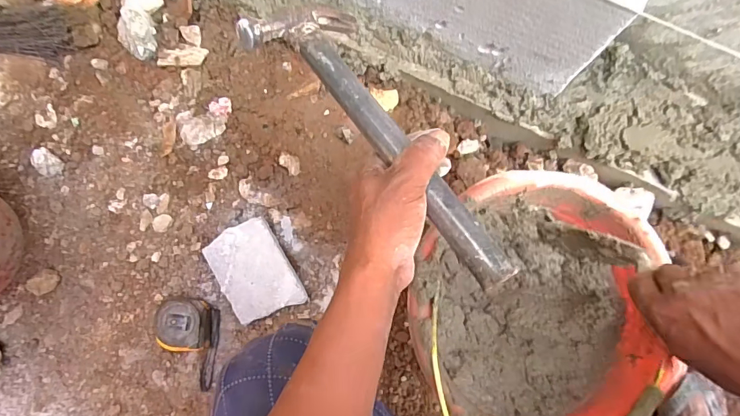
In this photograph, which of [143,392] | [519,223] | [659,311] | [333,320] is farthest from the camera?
[143,392]

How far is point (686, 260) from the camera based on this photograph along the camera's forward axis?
0.727 metres

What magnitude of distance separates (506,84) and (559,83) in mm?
72

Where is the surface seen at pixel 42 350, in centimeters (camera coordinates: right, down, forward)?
(-49.9, 21.7, 59.0)

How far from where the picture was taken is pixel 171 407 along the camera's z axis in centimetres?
58.5

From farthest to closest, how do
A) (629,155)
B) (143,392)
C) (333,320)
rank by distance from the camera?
(629,155), (143,392), (333,320)

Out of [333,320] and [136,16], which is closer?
[333,320]

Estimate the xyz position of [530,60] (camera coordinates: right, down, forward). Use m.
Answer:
(0.224, -0.208, 0.667)

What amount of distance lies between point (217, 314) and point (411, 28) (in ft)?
1.769

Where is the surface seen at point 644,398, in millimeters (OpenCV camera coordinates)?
(265, 188, 446)

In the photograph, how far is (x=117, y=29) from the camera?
74.4 centimetres

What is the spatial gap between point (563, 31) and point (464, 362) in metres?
0.434

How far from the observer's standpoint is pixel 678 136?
73.5cm

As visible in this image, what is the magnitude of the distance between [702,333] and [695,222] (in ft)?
1.544

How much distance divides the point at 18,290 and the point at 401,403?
2.011ft

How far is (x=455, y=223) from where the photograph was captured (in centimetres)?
31.5

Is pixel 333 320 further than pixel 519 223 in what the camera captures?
No

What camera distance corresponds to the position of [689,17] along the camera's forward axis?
65.7 cm

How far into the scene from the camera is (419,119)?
74.5cm

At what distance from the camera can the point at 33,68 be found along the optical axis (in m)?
0.684

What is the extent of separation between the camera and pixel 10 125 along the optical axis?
66.1cm

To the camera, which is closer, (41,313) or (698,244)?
(41,313)

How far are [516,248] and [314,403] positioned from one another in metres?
0.346
